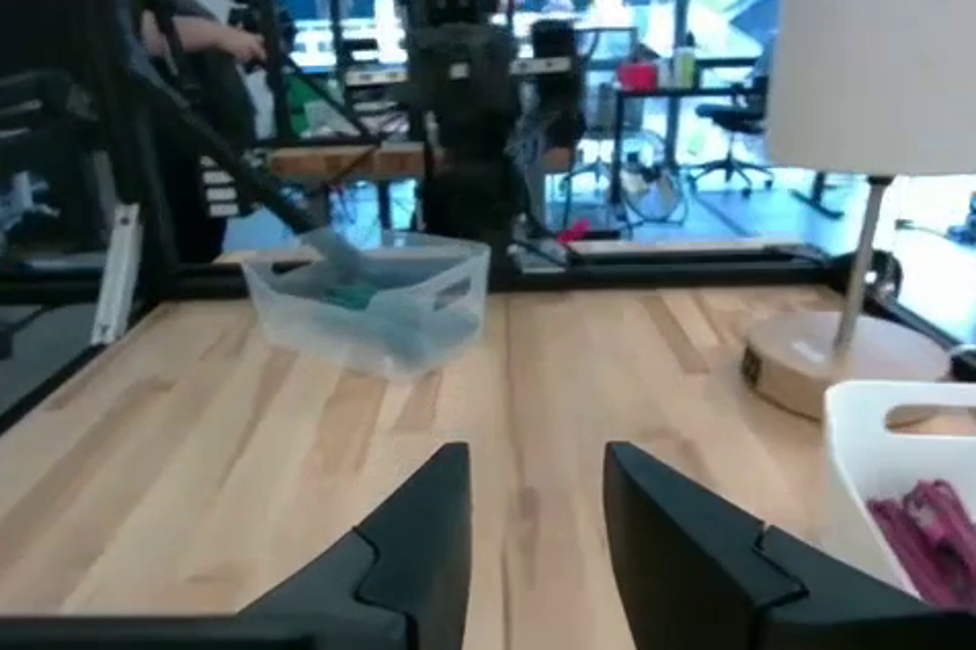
Where does the white bin @ <398, 335> sit laterally compared with the fingertips?
(A) 8.1 centimetres to the right
(B) 8.1 centimetres to the left
Answer:
B
How far should the end effector advance along its axis to be level with the white bin @ <398, 335>?
(A) 41.5 centimetres
(B) 60.2 centimetres
Answer:
A
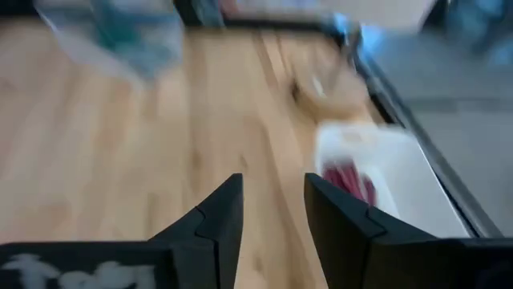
Where does the white bin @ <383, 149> sit laterally compared with the fingertips?
(A) 17.5 centimetres to the right
(B) 17.5 centimetres to the left
Answer:
A
How far should the end effector advance along its axis to be level with the white bin?
(A) 25.4 centimetres
(B) 57.8 centimetres
(C) 38.3 centimetres
Answer:
A
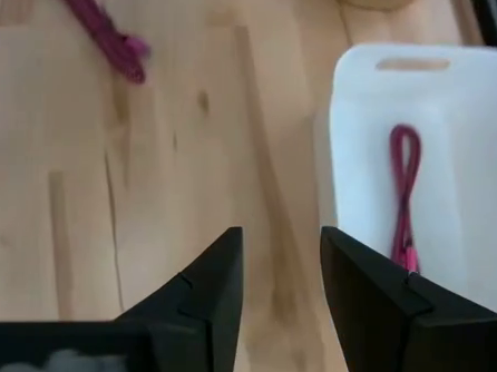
Where does the white bin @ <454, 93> sit laterally compared with the fingertips?
(A) 15.4 centimetres to the right
(B) 15.4 centimetres to the left
Answer:
A
How far should the end effector advance along its axis to be level with the white bin?
(A) 21.1 centimetres
(B) 162.1 centimetres
(C) 82.2 centimetres
(D) 41.7 centimetres
Answer:
A
